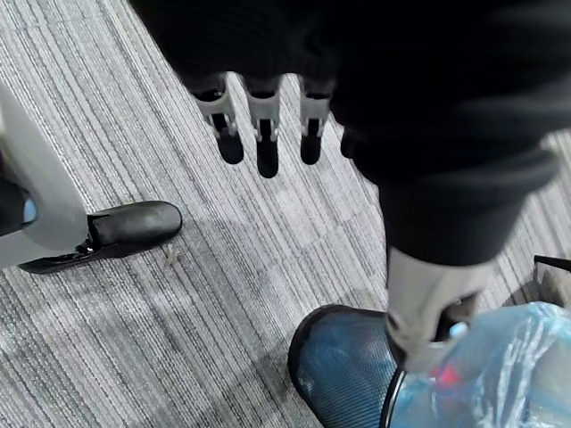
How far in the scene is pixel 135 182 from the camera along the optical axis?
41.2cm

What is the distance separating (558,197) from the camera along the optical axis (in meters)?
1.001

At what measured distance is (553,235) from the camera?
939 mm

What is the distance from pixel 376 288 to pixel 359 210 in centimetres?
16.7

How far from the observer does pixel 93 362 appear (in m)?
0.374

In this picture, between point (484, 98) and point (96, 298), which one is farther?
point (96, 298)

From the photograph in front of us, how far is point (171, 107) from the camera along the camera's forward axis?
0.445 metres

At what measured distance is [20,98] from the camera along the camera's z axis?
369 millimetres

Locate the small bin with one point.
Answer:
(331, 374)

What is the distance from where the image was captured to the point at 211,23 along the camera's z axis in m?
0.049

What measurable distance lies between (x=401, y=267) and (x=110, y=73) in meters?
0.530

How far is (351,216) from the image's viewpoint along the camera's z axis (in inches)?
22.41

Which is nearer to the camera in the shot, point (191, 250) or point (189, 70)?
point (189, 70)

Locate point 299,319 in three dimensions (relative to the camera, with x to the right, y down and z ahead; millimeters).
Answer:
(9, 178, 492)

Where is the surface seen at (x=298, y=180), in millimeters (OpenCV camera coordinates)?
(8, -81, 529)

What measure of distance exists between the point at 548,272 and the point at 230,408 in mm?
1002

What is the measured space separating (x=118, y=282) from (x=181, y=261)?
0.088m

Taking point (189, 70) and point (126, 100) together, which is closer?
point (189, 70)
